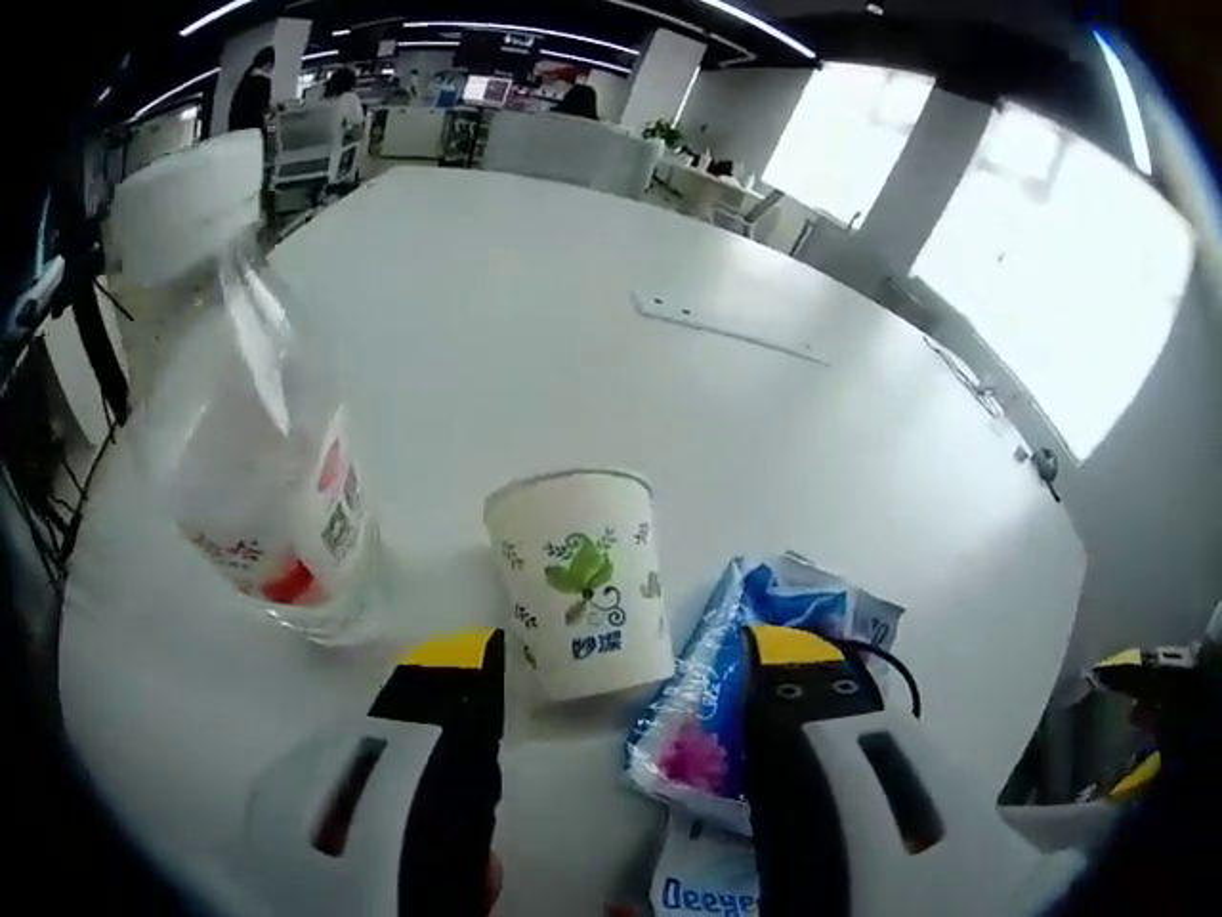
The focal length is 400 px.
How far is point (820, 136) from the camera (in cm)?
263.3
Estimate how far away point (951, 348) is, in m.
1.794
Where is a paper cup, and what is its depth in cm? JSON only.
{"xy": [575, 539], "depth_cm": 13.4}
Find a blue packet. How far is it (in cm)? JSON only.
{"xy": [684, 744], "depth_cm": 12.7}
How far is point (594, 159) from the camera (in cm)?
82.1
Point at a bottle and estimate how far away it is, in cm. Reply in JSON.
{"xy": [291, 488], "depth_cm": 6.2}
